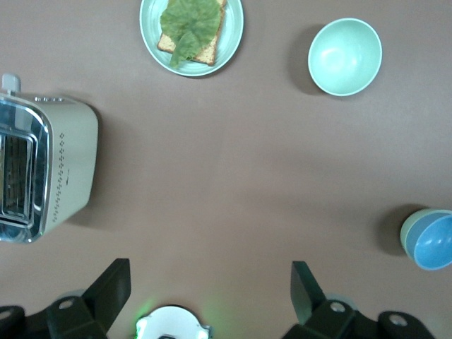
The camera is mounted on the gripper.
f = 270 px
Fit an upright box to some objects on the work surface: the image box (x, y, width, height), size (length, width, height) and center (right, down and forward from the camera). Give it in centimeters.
- mint green bowl: [308, 18, 75, 78], [13.5, 12.7, 5.0], [22.6, -21.5, 53.2] cm

